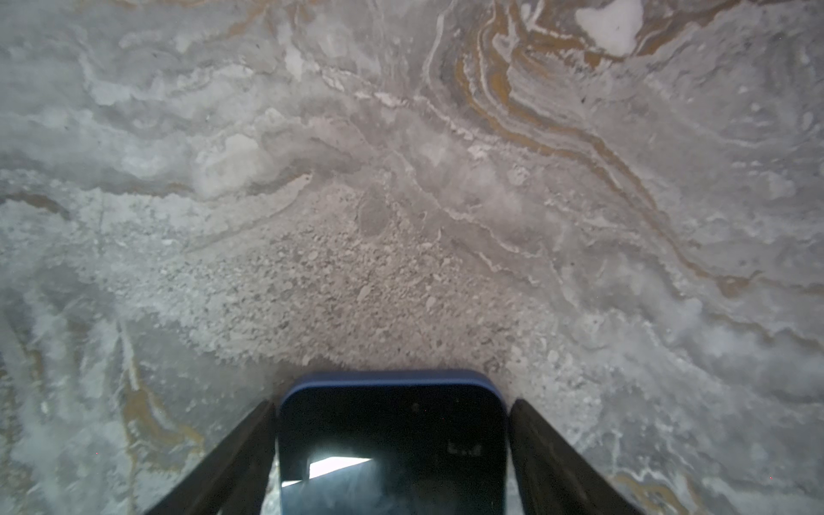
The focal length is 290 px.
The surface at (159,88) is 0.0 cm above the countertop.
